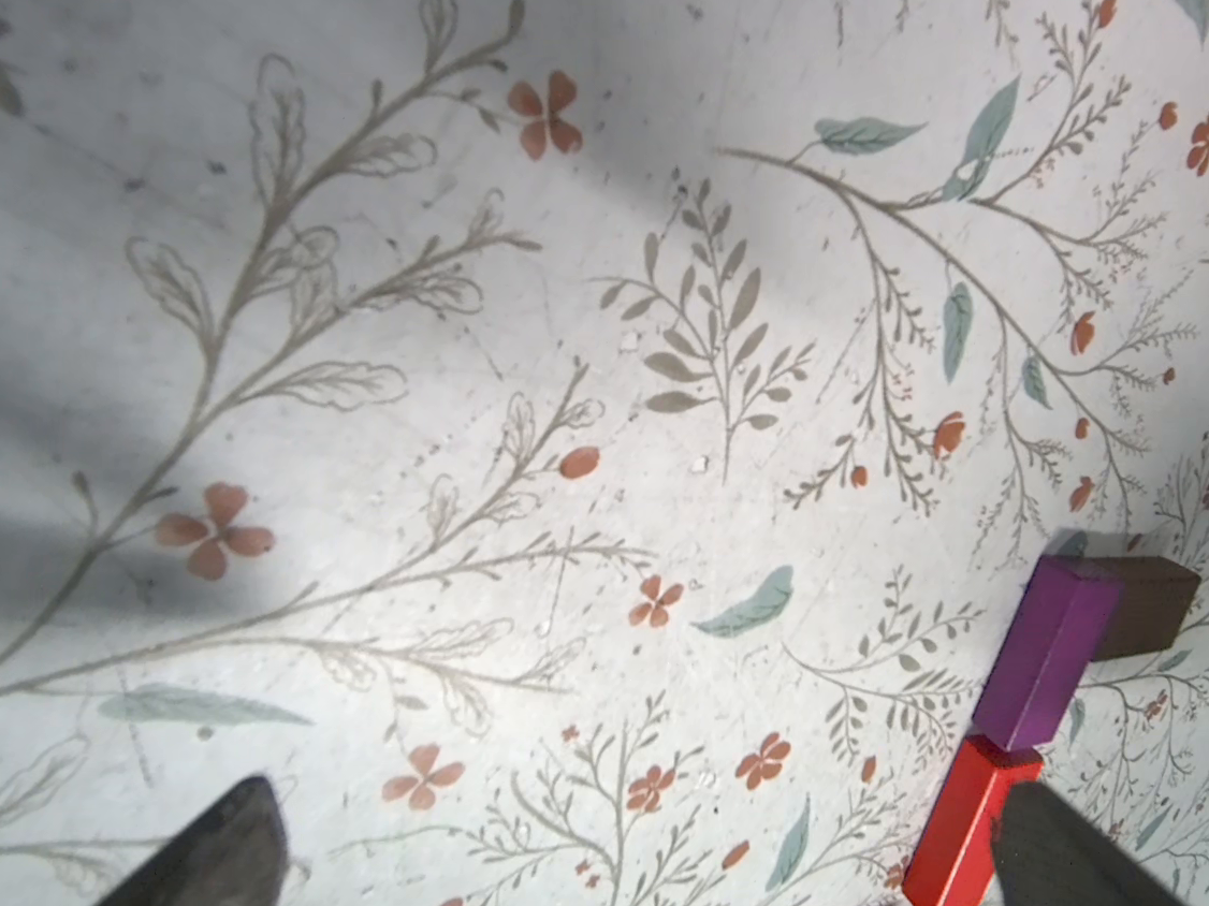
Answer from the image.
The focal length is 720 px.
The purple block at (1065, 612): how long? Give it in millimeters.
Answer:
I'd guess 59 mm.
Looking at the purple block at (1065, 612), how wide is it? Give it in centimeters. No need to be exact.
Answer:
It's about 3 cm across.
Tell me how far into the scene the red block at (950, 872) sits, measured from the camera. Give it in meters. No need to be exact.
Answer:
Estimated at 0.24 m.
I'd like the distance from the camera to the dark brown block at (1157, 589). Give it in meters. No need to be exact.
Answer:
Its depth is about 0.25 m.
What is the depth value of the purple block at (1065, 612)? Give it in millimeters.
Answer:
I'd say 220 mm.
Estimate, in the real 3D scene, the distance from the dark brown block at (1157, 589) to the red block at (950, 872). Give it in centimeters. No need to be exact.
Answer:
I get 11 cm.
